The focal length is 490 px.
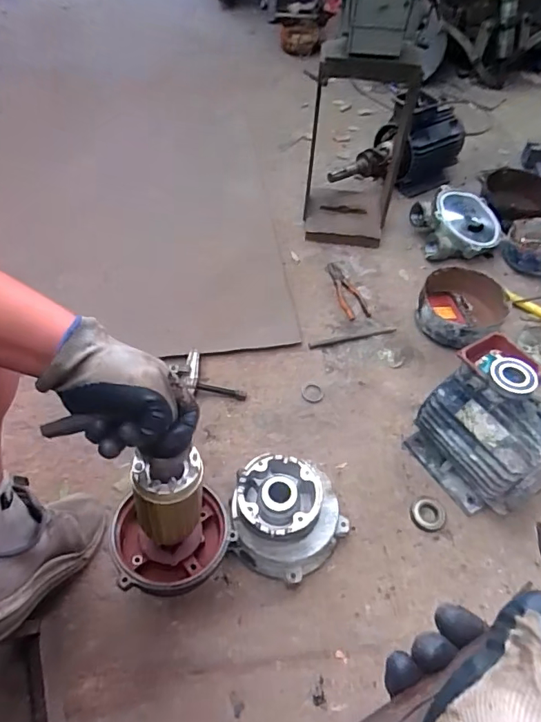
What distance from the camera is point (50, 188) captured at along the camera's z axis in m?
1.745

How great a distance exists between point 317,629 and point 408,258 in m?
0.929

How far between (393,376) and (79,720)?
81.6 centimetres

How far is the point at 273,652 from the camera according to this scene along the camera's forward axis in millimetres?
729

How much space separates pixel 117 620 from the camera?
2.480 feet

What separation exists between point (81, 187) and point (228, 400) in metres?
1.171

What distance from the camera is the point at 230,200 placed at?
1.632 metres

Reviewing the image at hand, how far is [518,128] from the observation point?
160.7 cm

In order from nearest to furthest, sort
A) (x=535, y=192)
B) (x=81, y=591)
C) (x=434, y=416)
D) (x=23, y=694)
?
(x=23, y=694) → (x=81, y=591) → (x=434, y=416) → (x=535, y=192)

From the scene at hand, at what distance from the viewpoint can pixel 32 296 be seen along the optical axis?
0.430 m

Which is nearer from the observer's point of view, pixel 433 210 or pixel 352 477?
pixel 352 477

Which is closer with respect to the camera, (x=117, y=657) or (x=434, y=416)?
(x=117, y=657)

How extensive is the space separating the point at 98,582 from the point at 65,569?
0.065m

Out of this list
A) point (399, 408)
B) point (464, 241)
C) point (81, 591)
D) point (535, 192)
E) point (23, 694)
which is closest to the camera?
point (23, 694)

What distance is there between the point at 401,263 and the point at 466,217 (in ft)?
0.692

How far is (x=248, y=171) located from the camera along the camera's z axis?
5.192ft

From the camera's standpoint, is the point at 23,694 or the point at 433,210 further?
the point at 433,210

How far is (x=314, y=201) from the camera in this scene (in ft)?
4.646

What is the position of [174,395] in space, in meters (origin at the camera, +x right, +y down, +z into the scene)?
(-0.092, 0.033, 0.465)

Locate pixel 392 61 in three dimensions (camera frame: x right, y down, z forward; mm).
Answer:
(250, -616, 999)

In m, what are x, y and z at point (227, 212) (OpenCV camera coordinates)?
(-0.147, -0.506, 1.654)

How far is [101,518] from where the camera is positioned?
32.13 inches

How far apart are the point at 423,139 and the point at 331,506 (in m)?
1.040
